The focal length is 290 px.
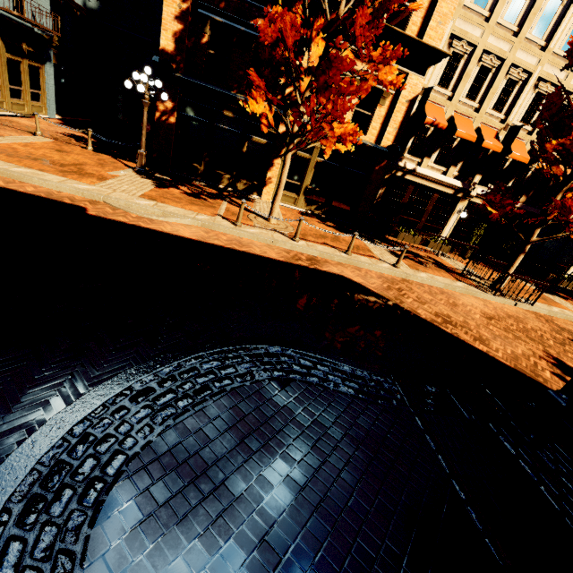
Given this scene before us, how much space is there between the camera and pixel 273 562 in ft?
7.30

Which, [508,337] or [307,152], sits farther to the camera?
[307,152]

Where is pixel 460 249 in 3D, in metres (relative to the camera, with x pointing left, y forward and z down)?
(-10.69, 17.59, -2.28)

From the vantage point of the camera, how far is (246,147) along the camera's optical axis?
1352 cm

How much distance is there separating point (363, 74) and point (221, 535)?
399 inches

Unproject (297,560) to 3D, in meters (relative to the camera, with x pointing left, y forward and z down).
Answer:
(-0.09, 2.28, 2.18)

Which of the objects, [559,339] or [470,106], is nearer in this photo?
[559,339]

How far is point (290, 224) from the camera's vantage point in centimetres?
1181

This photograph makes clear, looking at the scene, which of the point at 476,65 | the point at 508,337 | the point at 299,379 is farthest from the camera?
the point at 476,65

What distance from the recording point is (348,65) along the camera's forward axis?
728cm

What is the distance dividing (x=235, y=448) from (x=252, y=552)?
896mm

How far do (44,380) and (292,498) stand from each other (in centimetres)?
286

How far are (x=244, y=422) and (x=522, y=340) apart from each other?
8.92 m

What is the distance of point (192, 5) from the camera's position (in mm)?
10992

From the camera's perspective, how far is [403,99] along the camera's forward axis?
13031mm

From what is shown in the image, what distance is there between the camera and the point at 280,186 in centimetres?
1030

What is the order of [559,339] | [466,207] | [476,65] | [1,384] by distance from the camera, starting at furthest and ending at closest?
1. [466,207]
2. [476,65]
3. [559,339]
4. [1,384]

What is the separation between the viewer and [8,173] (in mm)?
7578

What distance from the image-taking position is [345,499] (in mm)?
2795

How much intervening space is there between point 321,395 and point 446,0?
16.2 m

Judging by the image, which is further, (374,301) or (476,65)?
(476,65)

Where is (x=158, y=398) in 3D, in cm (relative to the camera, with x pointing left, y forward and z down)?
(144, 324, 127)

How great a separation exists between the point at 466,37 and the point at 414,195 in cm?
680
